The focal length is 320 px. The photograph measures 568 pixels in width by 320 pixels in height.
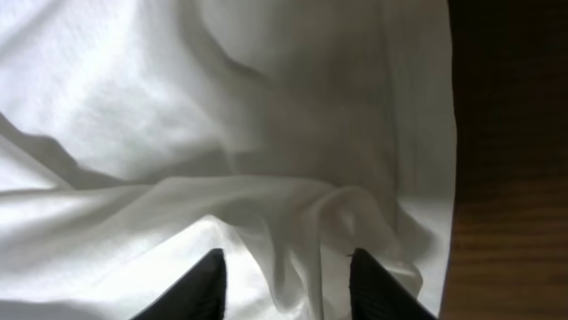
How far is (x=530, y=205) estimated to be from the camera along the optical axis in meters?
0.110

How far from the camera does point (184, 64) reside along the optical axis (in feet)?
0.345

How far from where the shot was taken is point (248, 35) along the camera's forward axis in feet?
0.334

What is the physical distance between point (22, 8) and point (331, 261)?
137mm

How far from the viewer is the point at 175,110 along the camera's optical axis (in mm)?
111

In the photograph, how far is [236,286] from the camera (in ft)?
0.417

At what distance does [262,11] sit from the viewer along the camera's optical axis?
99 mm

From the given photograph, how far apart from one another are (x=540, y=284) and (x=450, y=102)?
3.13 inches

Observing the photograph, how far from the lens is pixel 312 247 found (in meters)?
0.116

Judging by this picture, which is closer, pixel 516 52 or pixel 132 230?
pixel 516 52

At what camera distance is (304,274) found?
4.67 inches

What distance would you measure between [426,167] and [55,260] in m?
0.146

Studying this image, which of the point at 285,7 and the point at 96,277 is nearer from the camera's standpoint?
the point at 285,7

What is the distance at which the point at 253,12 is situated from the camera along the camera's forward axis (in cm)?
9.9

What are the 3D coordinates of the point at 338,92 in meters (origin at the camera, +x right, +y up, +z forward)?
(0.018, 0.022, 0.104)

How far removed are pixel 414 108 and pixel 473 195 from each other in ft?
0.129

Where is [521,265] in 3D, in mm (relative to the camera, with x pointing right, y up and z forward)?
(88, -39, 117)

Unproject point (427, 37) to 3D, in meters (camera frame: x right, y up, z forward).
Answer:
(0.044, 0.037, 0.096)

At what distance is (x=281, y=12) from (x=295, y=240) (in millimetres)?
77

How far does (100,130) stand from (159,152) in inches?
0.92
